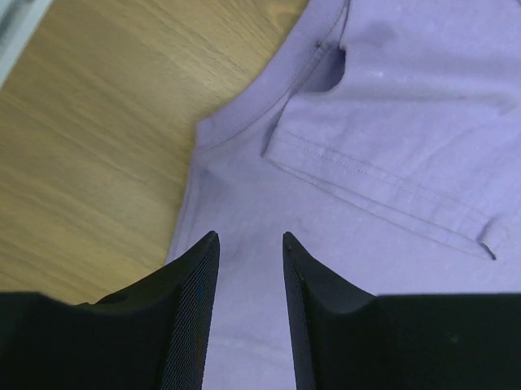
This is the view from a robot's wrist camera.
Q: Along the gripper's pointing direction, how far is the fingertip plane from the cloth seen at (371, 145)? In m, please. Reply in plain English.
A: The forward offset of the cloth seen at (371, 145) from the gripper's fingertips along the approach axis is 0.073 m.
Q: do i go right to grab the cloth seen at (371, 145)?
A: yes
